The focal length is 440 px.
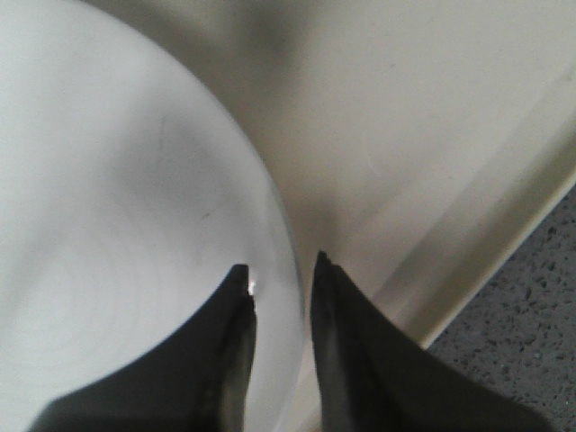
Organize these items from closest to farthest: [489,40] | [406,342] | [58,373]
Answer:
[406,342], [489,40], [58,373]

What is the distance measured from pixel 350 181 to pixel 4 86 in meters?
0.11

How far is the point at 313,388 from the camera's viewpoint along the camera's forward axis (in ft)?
0.50

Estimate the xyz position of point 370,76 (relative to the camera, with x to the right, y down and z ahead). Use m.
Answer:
(0.024, -0.036, 0.132)

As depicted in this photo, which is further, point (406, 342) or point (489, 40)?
point (489, 40)

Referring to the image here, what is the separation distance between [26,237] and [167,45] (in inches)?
2.97

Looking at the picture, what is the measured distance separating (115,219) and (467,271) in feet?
0.37

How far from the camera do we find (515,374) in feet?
0.49

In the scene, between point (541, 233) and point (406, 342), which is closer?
point (406, 342)

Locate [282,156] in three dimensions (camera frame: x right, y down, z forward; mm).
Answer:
(-2, -12, 137)

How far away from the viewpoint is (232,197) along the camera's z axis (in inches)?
5.33

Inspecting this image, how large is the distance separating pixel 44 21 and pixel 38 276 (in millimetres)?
79

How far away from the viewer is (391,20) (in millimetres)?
129

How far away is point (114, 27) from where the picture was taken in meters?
0.13

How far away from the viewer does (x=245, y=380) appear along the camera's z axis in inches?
4.08

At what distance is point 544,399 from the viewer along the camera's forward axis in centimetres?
15.0

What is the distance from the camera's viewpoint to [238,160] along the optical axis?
13.3cm

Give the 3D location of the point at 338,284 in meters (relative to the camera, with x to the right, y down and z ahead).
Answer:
(0.012, 0.022, 0.109)

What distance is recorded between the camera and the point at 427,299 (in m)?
0.14

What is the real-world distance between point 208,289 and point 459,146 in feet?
0.30

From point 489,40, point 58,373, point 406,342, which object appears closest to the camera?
point 406,342

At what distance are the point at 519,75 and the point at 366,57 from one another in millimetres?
46
